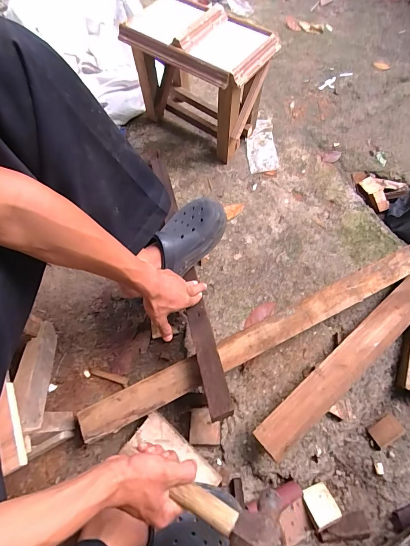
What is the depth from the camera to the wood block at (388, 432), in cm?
62.9
